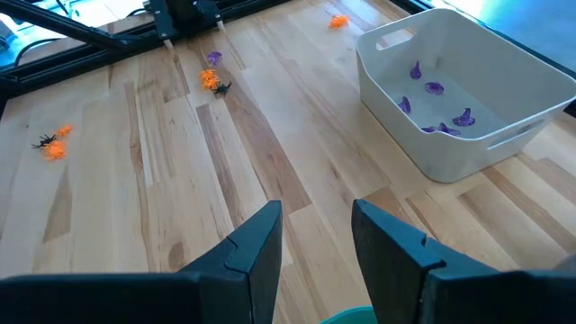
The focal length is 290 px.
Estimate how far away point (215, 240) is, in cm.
30.9
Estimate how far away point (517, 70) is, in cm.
30.7
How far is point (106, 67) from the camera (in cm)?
55.1
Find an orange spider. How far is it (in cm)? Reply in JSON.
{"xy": [338, 22], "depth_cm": 52.5}
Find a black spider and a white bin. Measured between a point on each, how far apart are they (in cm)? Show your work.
Black spider: at (47, 139), depth ~ 44.3 cm
White bin: at (499, 82), depth ~ 33.3 cm
Offset in the image plane ~ 61.7 cm
Depth offset = 44.3 - 33.3 = 11.0 cm
Total distance = sqrt(offset in the image plane**2 + depth offset**2) = sqrt(61.7**2 + 11.0**2) = 62.7 cm
